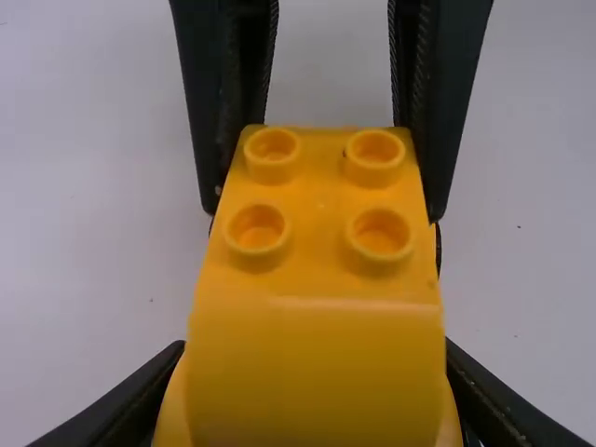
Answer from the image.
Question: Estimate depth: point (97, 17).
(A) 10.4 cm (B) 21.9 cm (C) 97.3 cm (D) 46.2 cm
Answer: B

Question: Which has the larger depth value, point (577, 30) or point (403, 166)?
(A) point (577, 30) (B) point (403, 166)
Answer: A

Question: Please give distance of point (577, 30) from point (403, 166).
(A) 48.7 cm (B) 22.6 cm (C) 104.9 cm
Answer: B

